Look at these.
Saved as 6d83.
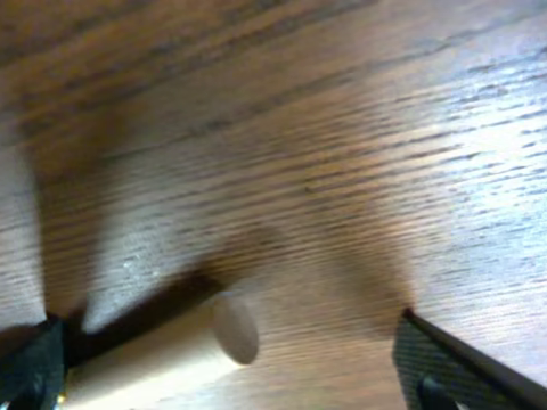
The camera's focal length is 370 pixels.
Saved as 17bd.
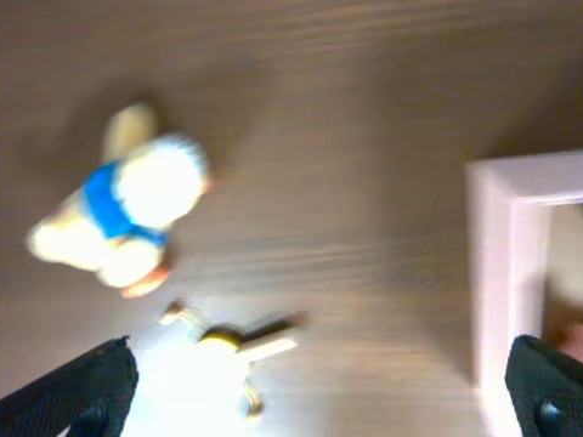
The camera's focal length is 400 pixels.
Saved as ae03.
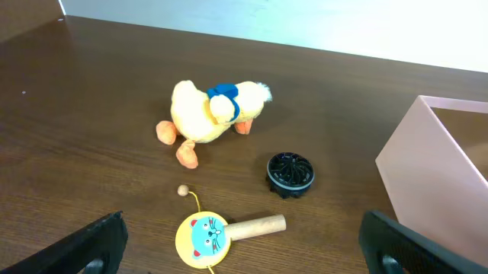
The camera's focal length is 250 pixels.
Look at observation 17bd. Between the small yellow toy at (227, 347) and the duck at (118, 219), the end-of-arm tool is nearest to the duck.
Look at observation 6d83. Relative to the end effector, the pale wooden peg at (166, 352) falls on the left.
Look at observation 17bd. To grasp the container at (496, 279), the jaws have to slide right.
